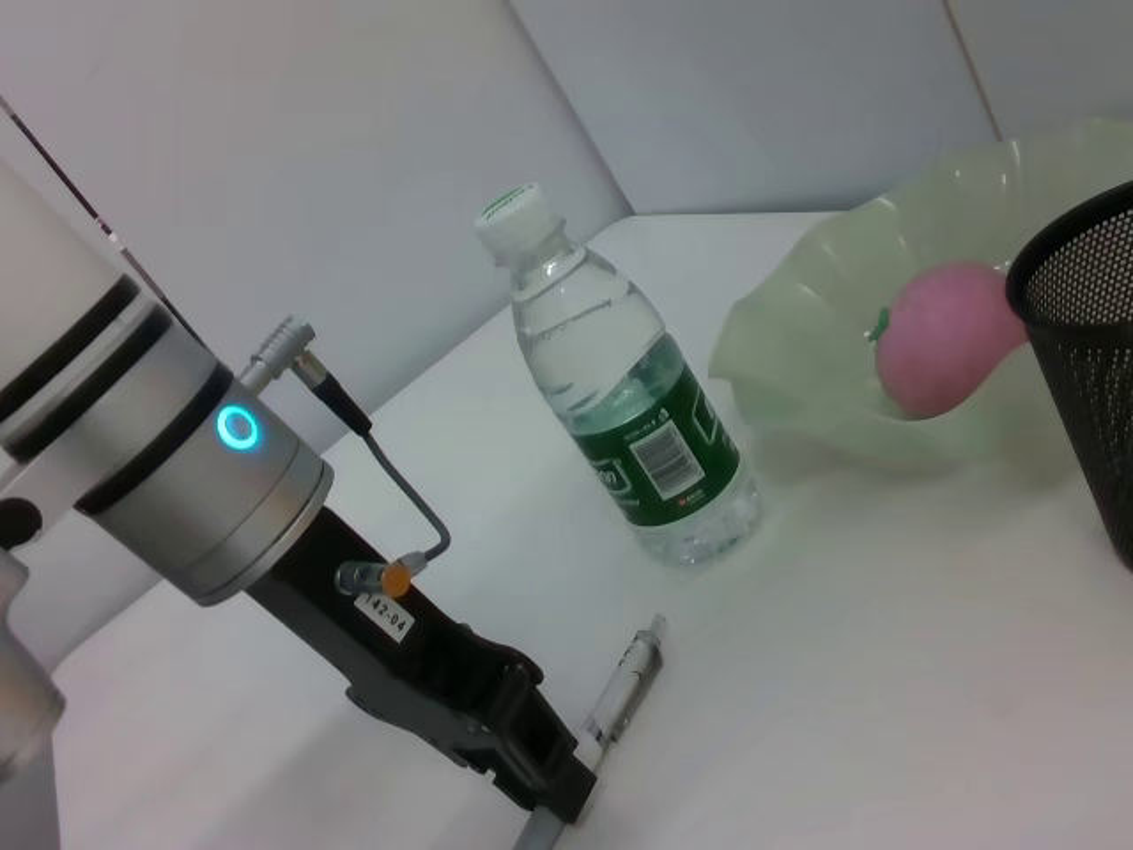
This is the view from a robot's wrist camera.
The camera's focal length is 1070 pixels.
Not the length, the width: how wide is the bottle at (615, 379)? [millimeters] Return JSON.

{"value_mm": 57}

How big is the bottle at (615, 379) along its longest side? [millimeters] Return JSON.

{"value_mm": 178}

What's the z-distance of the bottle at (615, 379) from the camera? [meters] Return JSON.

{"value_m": 0.431}

